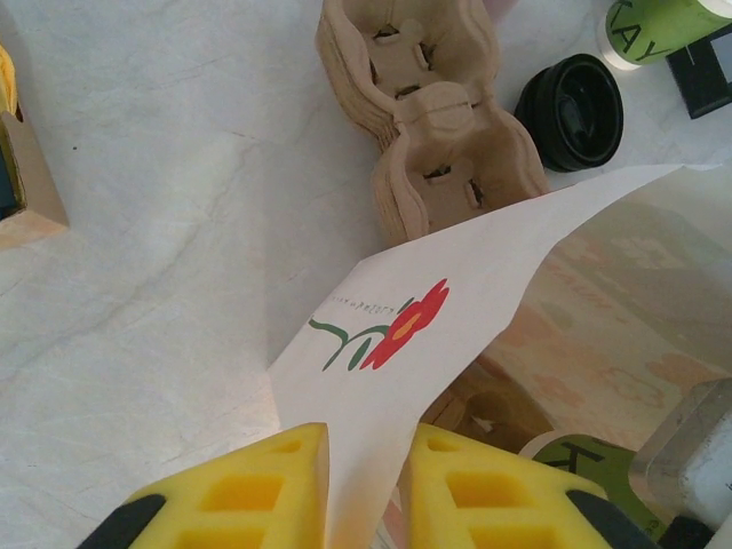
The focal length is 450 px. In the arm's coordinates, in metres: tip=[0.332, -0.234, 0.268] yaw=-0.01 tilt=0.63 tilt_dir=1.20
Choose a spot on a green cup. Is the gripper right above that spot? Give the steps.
Green cup: pixel (642, 31)
Where the gripper would land: (363, 445)
Offset right in the picture ~ 0.295 m
Offset up in the picture ~ 0.276 m
Picture right, in the arm's axes = (cos(yaw), sin(yaw)) = (cos(-0.01), sin(-0.01)) = (1.000, -0.010)
Picture up, in the arm's axes = (-sin(yaw), cos(yaw)) = (0.010, 1.000)
Move = offset right * picture right + offset up * picture up = 0.295 * (1.000, -0.010) + 0.276 * (0.010, 1.000) = (0.298, 0.273) m
New position = tip + move = (0.332, -0.234) + (0.298, 0.273) = (0.630, 0.039) m
Length of the move = sqrt(0.298**2 + 0.273**2) = 0.404 m
Lined up (within 0.02 m)? 0.404 >= 0.02, so no
